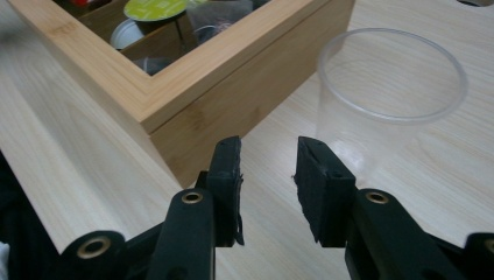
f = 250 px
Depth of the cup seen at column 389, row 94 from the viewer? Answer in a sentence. The depth is 0.16 m.
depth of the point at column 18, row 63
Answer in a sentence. That's 0.30 m.
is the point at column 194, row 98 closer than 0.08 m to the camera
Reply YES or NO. NO
